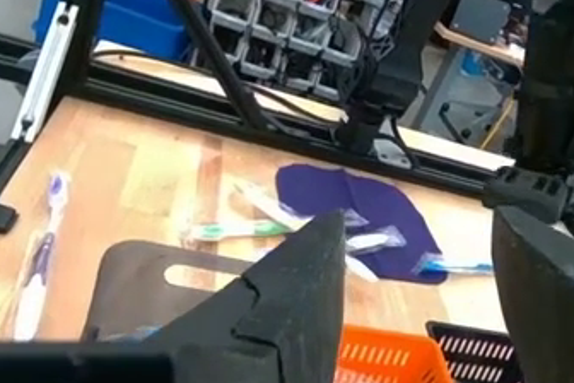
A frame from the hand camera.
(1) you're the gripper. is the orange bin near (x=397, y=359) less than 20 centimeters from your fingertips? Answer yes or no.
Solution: No.
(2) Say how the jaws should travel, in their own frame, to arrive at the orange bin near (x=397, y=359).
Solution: Right: 1.5 centimeters; down: 25.5 centimeters; forward: 23.7 centimeters.
